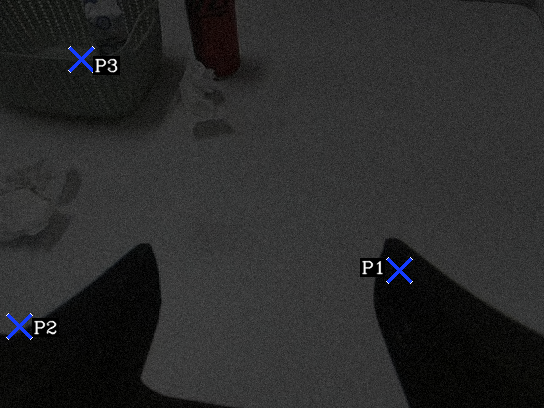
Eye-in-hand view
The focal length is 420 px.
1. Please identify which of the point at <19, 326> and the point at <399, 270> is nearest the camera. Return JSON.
{"value": "point at <399, 270>"}
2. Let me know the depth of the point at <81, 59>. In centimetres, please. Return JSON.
{"value_cm": 41.5}
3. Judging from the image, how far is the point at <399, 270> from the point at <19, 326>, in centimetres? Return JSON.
{"value_cm": 35.9}
